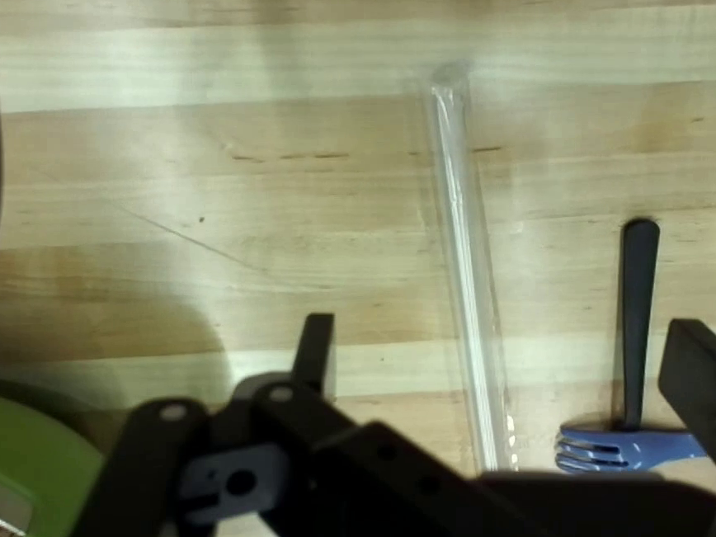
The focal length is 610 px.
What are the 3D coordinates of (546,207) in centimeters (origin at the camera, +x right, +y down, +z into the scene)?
(7.6, -2.5, 24.1)

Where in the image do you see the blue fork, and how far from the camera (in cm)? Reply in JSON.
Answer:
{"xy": [640, 449], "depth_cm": 27.5}

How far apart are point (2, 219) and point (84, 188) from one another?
0.118ft

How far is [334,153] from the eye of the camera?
233 millimetres

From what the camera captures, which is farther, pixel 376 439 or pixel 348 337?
pixel 348 337

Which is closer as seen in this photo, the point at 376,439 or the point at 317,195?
the point at 376,439

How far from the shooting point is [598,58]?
219 mm

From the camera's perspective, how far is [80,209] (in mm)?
242

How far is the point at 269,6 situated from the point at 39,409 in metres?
0.201

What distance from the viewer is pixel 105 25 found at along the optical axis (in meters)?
0.217

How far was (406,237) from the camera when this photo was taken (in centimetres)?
24.6

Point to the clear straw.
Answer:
(466, 268)

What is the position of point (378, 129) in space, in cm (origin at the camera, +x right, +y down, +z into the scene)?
(0.8, -5.2, 22.9)

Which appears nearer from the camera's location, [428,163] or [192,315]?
[428,163]

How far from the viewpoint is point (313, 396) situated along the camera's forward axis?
115mm

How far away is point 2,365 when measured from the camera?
0.270 metres

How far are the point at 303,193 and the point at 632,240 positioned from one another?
0.135 m

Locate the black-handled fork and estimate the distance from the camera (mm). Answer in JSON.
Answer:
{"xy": [638, 317], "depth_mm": 255}

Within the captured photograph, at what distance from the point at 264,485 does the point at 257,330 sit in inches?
5.94

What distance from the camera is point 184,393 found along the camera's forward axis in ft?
0.904
